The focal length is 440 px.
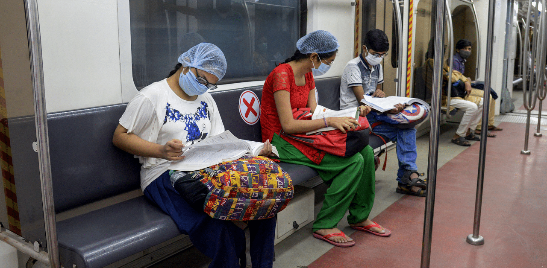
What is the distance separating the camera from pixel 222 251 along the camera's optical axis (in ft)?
6.47

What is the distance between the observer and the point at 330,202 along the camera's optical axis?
2773mm

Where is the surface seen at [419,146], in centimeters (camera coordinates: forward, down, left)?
(562, 16, -187)

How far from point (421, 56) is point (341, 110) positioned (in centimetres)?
320

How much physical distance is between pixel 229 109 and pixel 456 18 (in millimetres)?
5610

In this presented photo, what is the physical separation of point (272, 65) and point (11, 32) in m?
2.33

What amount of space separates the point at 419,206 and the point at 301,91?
1352 millimetres

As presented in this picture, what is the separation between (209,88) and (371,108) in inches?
69.5

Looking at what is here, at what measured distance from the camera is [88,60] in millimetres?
2168

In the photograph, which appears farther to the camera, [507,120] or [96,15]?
[507,120]

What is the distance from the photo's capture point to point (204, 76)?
2.19 metres

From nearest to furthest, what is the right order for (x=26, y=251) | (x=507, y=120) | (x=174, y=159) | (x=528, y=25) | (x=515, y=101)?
(x=26, y=251) → (x=174, y=159) → (x=528, y=25) → (x=507, y=120) → (x=515, y=101)

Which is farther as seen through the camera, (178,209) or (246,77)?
(246,77)

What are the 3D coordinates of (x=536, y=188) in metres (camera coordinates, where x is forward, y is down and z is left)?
(3.89, 0.48, -2.31)

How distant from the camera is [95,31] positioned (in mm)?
2188

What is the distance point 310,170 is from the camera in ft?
9.10

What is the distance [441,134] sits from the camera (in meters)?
6.61

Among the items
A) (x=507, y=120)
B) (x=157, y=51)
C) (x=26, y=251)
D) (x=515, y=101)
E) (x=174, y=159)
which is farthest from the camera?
(x=515, y=101)

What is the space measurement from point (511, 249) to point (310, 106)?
1.58 meters

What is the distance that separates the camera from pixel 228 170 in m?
1.93

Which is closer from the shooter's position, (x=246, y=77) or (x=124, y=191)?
(x=124, y=191)

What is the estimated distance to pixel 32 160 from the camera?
1515mm

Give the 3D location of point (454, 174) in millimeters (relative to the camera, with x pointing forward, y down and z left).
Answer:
(4355, 399, -1782)
